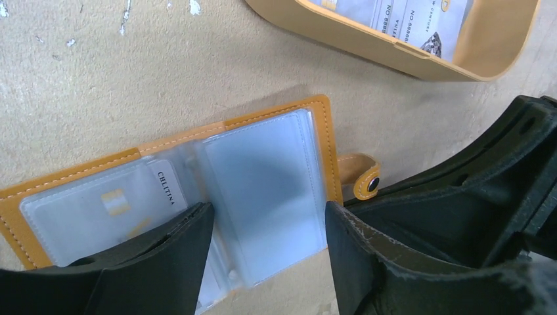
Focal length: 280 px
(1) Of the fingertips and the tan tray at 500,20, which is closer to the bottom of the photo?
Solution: the fingertips
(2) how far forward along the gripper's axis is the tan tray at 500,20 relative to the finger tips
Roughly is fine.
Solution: 0.11 m
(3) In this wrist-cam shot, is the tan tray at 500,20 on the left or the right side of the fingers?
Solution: right
